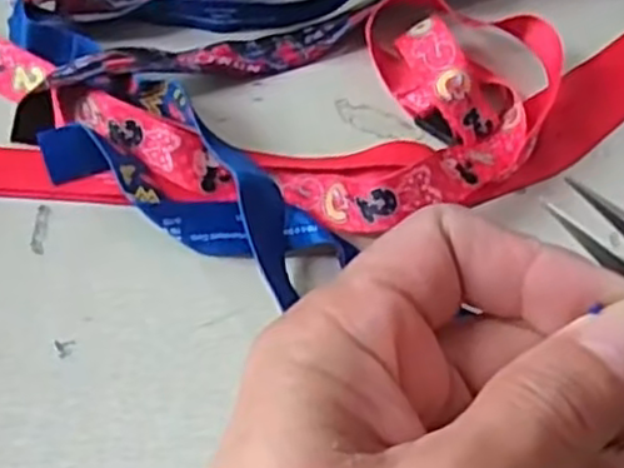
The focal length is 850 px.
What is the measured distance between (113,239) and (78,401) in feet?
0.206

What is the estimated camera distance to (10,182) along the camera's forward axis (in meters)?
0.320

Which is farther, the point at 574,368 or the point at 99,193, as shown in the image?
the point at 99,193

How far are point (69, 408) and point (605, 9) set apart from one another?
290 millimetres

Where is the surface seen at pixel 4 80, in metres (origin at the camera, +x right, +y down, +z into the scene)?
(-0.127, -0.063, 0.346)

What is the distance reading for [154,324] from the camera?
0.294 m

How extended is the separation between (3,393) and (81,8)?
0.602 feet

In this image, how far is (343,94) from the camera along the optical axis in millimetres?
358

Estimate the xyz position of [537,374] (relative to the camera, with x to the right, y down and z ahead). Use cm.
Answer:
(3.8, 2.4, 14.6)

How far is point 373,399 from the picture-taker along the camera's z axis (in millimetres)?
144

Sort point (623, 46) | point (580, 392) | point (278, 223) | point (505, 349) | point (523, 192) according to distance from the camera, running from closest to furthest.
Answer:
point (580, 392)
point (505, 349)
point (278, 223)
point (523, 192)
point (623, 46)

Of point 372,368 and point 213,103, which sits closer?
point 372,368

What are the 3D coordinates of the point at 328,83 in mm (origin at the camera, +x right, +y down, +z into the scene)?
(6, -63, 361)

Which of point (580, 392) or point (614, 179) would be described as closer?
point (580, 392)

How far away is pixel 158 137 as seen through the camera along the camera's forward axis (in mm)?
322

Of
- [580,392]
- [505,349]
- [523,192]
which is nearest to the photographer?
[580,392]

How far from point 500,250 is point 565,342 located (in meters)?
0.021

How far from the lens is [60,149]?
320 mm

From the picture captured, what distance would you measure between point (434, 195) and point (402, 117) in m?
0.061

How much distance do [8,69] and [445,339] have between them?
0.250 m

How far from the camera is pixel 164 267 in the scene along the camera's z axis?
30.5 centimetres

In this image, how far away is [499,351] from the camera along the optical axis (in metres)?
0.165

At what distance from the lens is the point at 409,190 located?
298 mm
